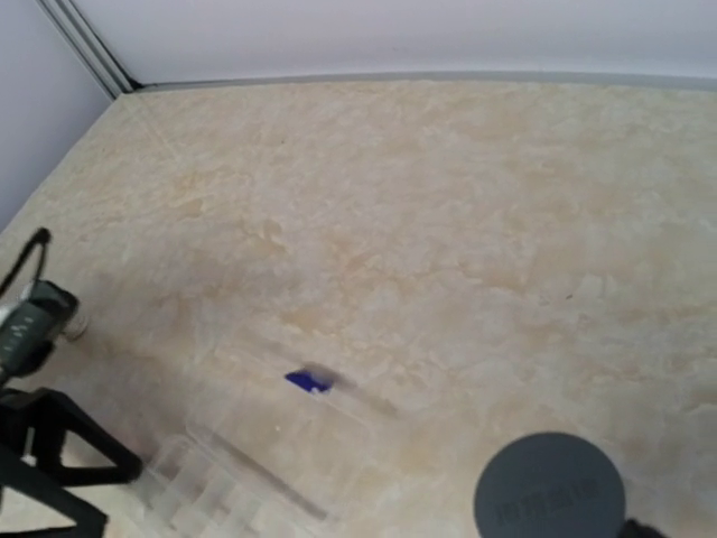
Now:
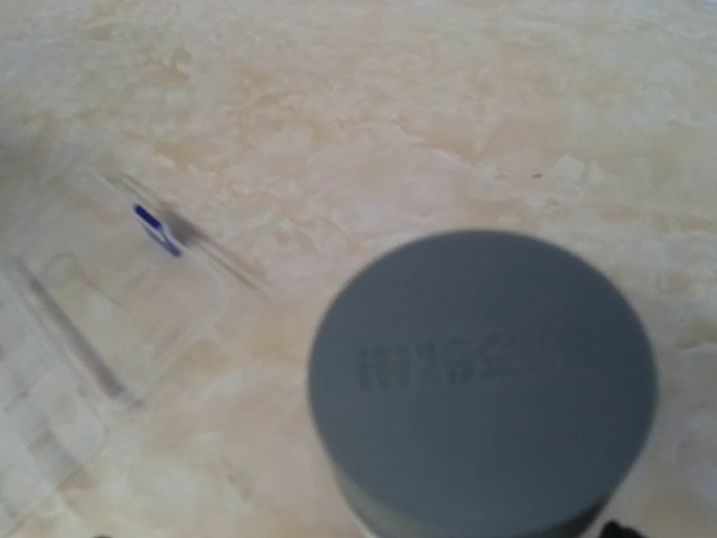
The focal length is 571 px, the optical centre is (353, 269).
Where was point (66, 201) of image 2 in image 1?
[225, 373]
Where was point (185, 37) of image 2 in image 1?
[268, 207]
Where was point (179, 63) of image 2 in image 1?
[273, 235]
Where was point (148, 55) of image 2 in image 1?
[243, 229]
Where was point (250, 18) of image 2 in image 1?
[316, 181]
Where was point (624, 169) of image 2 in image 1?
[631, 276]
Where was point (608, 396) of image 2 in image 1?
[604, 510]
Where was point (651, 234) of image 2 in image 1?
[656, 328]
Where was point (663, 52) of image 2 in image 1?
[649, 153]
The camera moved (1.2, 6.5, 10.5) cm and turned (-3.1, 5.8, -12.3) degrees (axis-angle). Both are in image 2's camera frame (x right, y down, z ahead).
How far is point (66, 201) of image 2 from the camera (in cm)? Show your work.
In image 1: (225, 373)
Lens distortion: too large to triangulate
Depth ≈ 28.9 cm
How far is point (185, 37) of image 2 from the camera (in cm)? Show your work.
In image 1: (268, 207)
Lens distortion: too large to triangulate
Depth ≈ 38.3 cm
